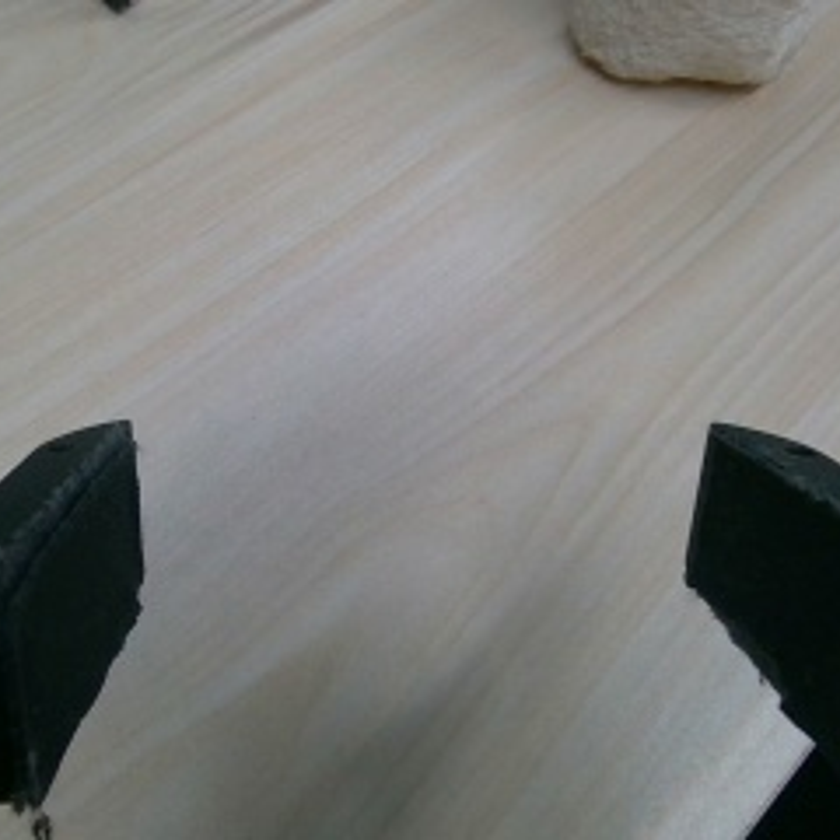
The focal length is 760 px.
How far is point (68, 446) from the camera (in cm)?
9.0
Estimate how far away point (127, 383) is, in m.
0.166
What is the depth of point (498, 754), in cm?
13.1
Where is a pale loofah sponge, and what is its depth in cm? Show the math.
Pixel: (722, 43)
Edges: (579, 42), (799, 42)
Size in pixels = 799 - 579 = 220 px
Physical size: about 5.5 cm
Depth = focal length * physical size / size in pixels = 760 * 5.5 / 220 = 19.0 cm
